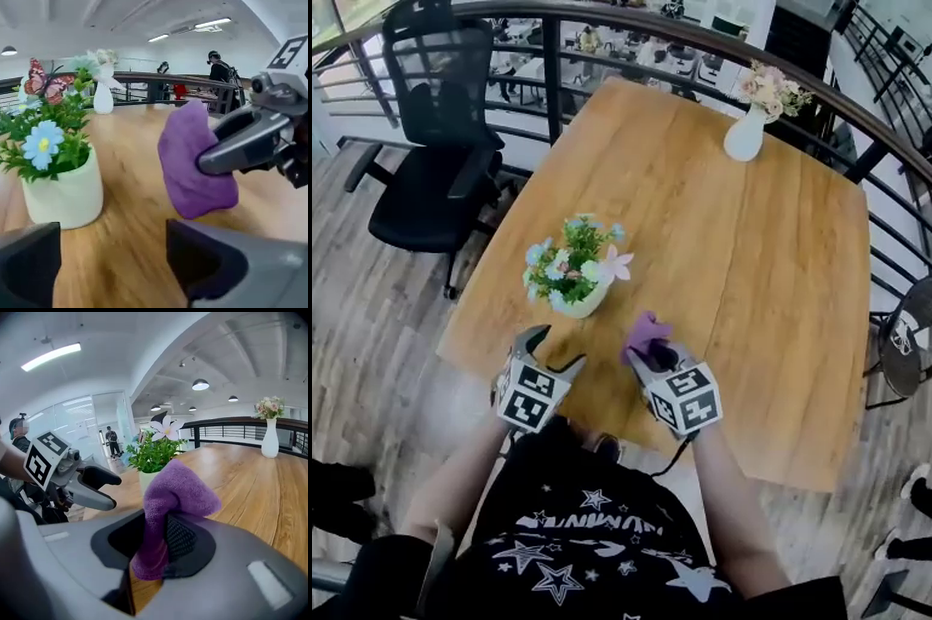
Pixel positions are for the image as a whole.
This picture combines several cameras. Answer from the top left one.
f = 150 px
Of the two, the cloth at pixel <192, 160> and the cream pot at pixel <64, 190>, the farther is the cloth.
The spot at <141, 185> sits 256 mm from the camera.
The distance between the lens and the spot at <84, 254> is 132 mm.
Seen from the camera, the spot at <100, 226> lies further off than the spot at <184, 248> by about 96 mm.
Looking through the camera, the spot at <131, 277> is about 124 mm away.
